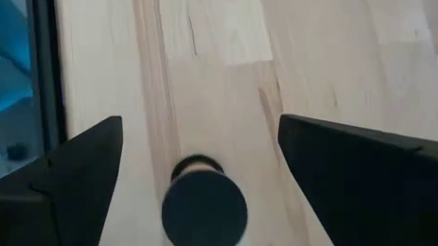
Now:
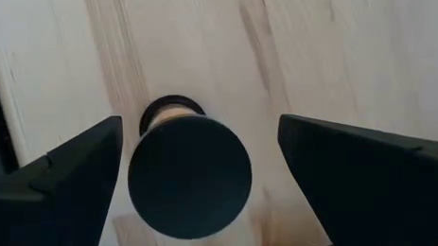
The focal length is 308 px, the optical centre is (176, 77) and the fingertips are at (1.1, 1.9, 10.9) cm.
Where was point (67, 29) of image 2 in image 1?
[126, 95]
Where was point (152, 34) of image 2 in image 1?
[189, 105]
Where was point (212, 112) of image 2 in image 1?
[229, 171]
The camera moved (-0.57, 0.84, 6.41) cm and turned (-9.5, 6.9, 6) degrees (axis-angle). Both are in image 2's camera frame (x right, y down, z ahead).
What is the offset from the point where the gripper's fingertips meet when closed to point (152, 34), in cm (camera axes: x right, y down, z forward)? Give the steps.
Match in image 1: (189, 105)
Lens distortion: small
Without the rotation = (189, 105) rotated by (9.5, -6.9, -6) degrees = (152, 54)
Parallax in y = 54 - 34 = 20 px
Pixels from centre = 54 - 77 = -23 px
Depth = (focal length * move down - pixels from centre * move ahead) / parallax = (308 * 0.84 - (-23) * 6.41) / 20 = (258.72 - (-147.43)) / 20 = 406.15 / 20 = 20.3 cm
Right of the camera = (x - centre x) * depth / focal length = (152 - 176) * 20.3 / 308 = -1.6 cm
Down from the camera = (y - centre y) * depth / focal length = (34 - 77) * 20.3 / 308 = -2.8 cm
Offset = (right, down, depth) - fingertips = (-1.6, -2.8, 20.3) - (1.1, 1.9, 10.9) = (-2.7, -4.7, 9.4) cm
Would the fingertips close on that exact spot? no
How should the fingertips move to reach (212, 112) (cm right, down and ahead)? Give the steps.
Match in image 1: (229, 171)
Lens distortion: small
Without the rotation = (229, 171) rotated by (9.5, -6.9, -6) degrees = (197, 113)
Parallax in x = 197 - 212 = -15 px
Pixels from centre = 197 - 176 = 21 px
Depth = (focal length * move right - pixels from centre * move ahead) / parallax = (308 * (-0.57) - 21 * 6.41) / (-15) = (-175.56 - 134.61) / (-15) = -310.17 / (-15) = 20.7 cm
Right of the camera = (x - centre x) * depth / focal length = (212 - 176) * 20.7 / 308 = 2.4 cm
Down from the camera = (y - centre y) * depth / focal length = (112 - 77) * 20.7 / 308 = 2.4 cm
Offset = (right, down, depth) - fingertips = (2.4, 2.4, 20.7) - (1.1, 1.9, 10.9) = (1.3, 0.5, 9.8) cm
Would the fingertips close on that exact spot? no
